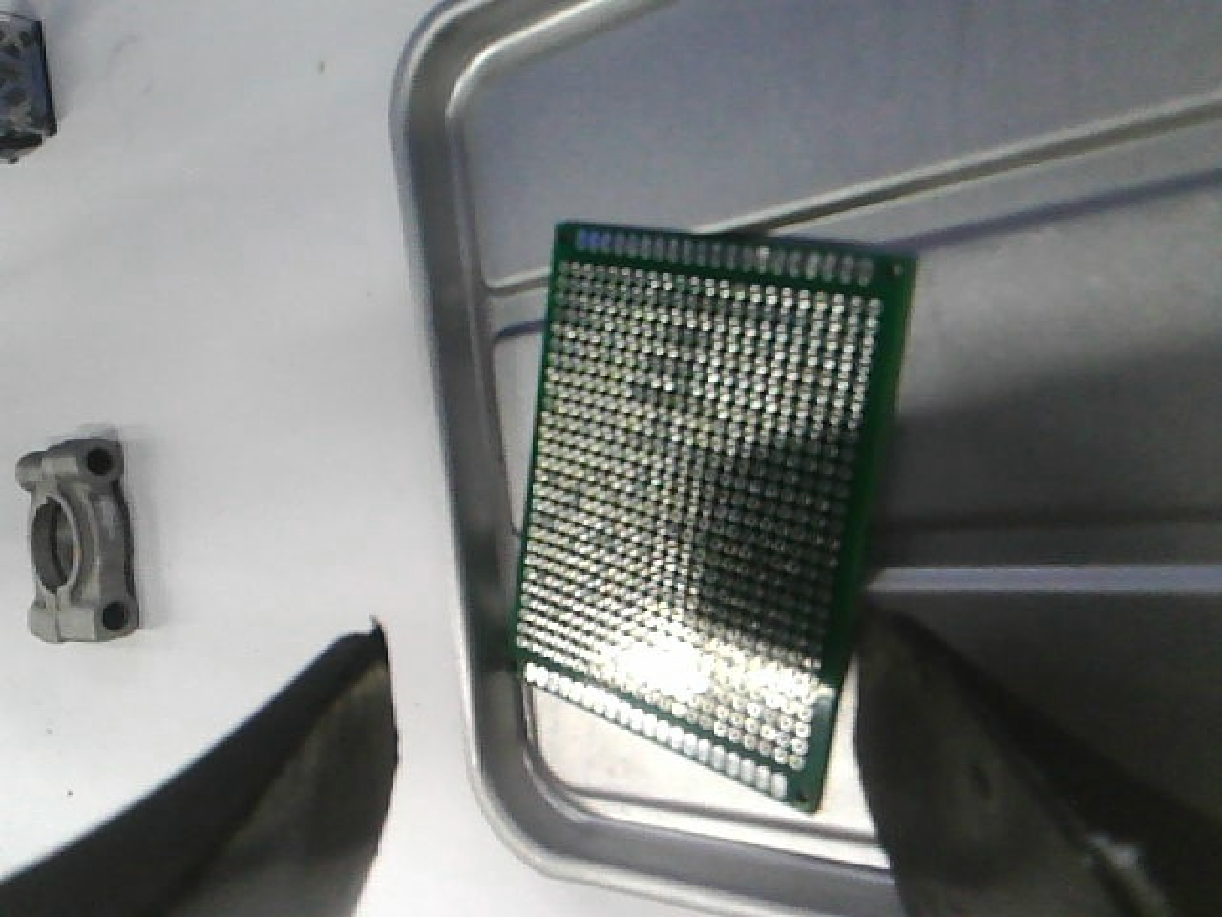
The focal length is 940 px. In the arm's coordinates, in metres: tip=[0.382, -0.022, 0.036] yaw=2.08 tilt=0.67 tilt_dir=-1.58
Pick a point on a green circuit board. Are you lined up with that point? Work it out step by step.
Green circuit board: pixel (722, 367)
Spot straight below the gripper: (736, 643)
Offset right in the image ≈ -0.001 m
Offset up in the image ≈ 0.041 m
Image right, in the arm's axes = (cos(yaw), sin(yaw)) = (cos(2.08), sin(2.08)) = (-0.487, 0.873)
Image up, in the arm's axes = (-sin(yaw), cos(yaw)) = (-0.873, -0.487)
Move = offset right * image right + offset up * image up = -0.001 * (-0.487, 0.873) + 0.041 * (-0.873, -0.487) = (-0.035, -0.021) m
New position = tip + move = (0.382, -0.022) + (-0.035, -0.021) = (0.347, -0.043) m
Length of the move = sqrt((-0.035)^2 + (-0.021)^2) = 0.041 m
Lined up (within 0.02 m)? 0.041 >= 0.02, so no
